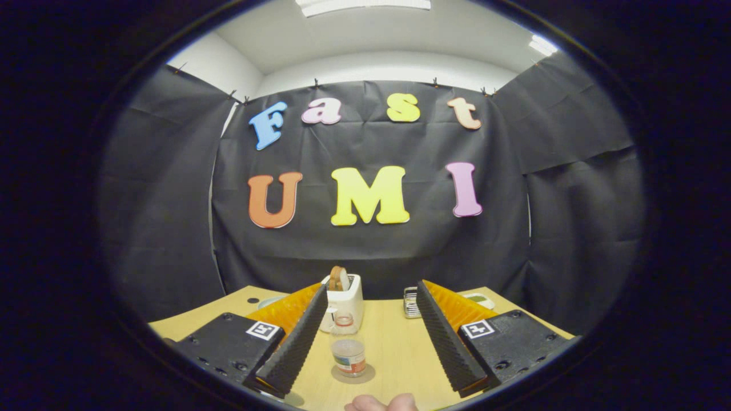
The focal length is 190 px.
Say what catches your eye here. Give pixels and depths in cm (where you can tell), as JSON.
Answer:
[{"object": "small metal rack", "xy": [410, 302], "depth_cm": 56.1}, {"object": "cup", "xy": [344, 321]}, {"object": "white toaster", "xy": [349, 298], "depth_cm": 44.7}, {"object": "table", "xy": [400, 349], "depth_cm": 34.6}, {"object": "round grey coaster", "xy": [365, 377]}, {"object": "bottle", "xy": [349, 357]}]

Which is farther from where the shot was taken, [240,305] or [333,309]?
[240,305]

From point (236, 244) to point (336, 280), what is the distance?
659 mm

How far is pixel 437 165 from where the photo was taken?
829 mm

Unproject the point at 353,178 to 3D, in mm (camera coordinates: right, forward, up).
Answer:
(-78, 831, 178)

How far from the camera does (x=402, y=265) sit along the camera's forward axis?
75.6cm

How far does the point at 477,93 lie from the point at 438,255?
128.7cm

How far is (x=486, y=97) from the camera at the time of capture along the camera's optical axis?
34.62 inches

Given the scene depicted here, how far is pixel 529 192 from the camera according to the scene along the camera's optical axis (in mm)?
758

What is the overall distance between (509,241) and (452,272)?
1.206 feet

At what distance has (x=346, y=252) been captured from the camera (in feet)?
2.522

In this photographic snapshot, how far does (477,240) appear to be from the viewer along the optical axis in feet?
2.518

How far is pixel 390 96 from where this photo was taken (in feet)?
2.989

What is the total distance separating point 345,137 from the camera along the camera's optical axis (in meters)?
0.871

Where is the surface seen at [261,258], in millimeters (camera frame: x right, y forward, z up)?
(-533, 778, -258)

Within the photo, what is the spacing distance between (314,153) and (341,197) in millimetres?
307

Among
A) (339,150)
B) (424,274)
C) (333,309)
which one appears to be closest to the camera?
(333,309)

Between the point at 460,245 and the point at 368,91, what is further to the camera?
the point at 368,91
